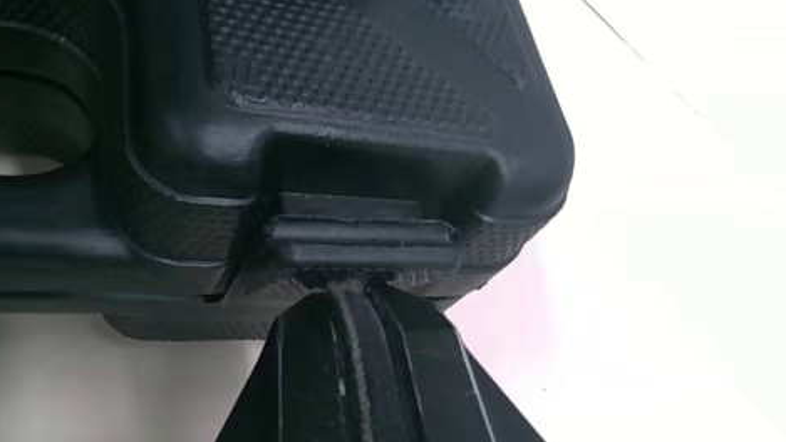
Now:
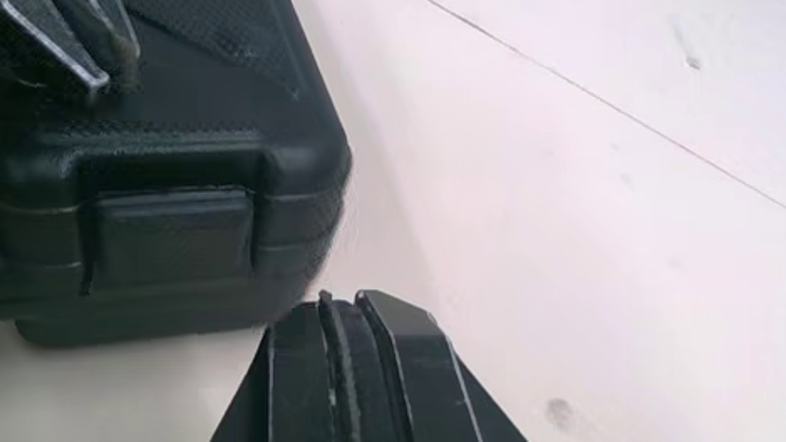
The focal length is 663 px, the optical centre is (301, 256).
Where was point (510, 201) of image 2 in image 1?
[647, 264]
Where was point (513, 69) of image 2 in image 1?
[658, 99]
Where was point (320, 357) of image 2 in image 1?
on the gripper
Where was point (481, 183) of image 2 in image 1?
[618, 234]
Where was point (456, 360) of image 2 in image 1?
on the gripper
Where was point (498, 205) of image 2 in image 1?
[634, 266]
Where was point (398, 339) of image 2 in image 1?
on the gripper
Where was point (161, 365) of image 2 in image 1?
hidden
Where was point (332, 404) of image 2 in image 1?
on the gripper
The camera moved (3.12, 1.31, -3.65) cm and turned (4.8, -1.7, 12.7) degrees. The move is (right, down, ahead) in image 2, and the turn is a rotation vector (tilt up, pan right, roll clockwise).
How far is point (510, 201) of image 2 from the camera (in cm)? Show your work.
Same point in image 1: (647, 264)
Lens distortion: small
Without the rotation = (647, 264) rotated by (-4.8, 1.7, -12.7) degrees = (671, 240)
Shift in x = 671 - 510 = 161 px
Pixels from centre = 671 - 301 = 370 px
Depth = (focal length * move right - pixels from centre * move ahead) / shift = (663 * 3.12 - 370 * (-3.65)) / 161 = (2068.56 - (-1350.5)) / 161 = 3419.06 / 161 = 21.2 cm
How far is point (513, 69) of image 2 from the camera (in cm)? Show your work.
Same point in image 1: (658, 99)
Lens distortion: small
Without the rotation = (658, 99) rotated by (-4.8, 1.7, -12.7) degrees = (639, 78)
Shift in x = 639 - 513 = 126 px
Pixels from centre = 639 - 301 = 338 px
Depth = (focal length * move right - pixels from centre * move ahead) / shift = (663 * 3.12 - 338 * (-3.65)) / 126 = (2068.56 - (-1233.7)) / 126 = 3302.26 / 126 = 26.2 cm
